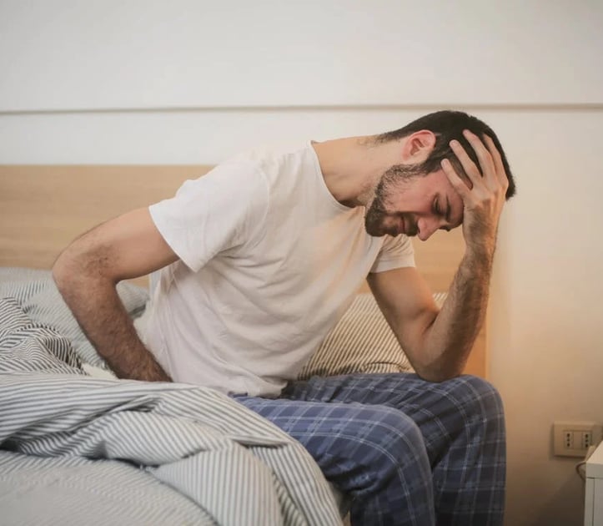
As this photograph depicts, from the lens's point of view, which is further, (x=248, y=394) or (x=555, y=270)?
(x=555, y=270)

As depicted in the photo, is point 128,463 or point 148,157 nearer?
point 128,463

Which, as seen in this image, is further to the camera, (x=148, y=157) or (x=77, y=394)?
(x=148, y=157)

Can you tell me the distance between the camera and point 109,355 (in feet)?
4.98

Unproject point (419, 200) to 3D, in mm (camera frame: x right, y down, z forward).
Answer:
(201, -106, 1501)

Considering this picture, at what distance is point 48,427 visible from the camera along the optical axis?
1202 mm

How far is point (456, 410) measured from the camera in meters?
1.53

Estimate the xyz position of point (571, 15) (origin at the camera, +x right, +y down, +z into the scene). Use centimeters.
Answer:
(67, -62, 219)

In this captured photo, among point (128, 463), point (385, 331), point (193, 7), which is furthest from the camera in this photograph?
point (193, 7)

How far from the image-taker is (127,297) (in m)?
2.16

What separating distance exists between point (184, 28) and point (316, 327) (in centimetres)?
118

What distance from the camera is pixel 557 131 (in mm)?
2240

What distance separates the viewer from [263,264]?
1.50 metres

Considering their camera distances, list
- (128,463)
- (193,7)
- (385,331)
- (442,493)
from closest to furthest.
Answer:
(128,463)
(442,493)
(385,331)
(193,7)

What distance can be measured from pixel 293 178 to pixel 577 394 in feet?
3.90

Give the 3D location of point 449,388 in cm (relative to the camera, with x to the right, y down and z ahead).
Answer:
(27, 23, 158)

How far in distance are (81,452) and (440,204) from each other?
2.36 ft

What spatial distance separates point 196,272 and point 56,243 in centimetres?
112

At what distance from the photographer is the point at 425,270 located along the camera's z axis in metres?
2.29

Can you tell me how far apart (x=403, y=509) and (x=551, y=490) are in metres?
1.19

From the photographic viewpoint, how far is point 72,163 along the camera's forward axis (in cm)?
256

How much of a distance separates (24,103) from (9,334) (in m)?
1.25

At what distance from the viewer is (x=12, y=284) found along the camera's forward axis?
2191 mm
